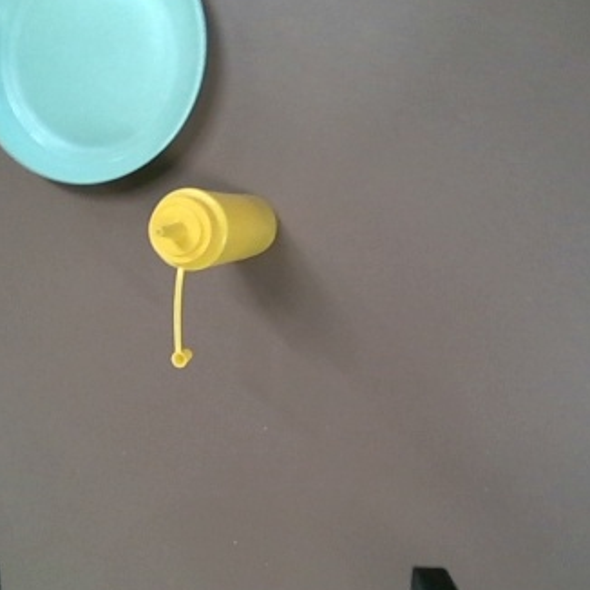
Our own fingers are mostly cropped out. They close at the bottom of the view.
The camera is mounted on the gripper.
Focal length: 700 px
**In its own camera frame, must the tool tip rise or drop to point straight at the yellow squeeze bottle?
a) up b) down**
a

**Camera view: the yellow squeeze bottle left or right of the gripper?
a) left b) right**
a

**Estimate depth: the yellow squeeze bottle.
a) 16 inches b) 31 inches**
a

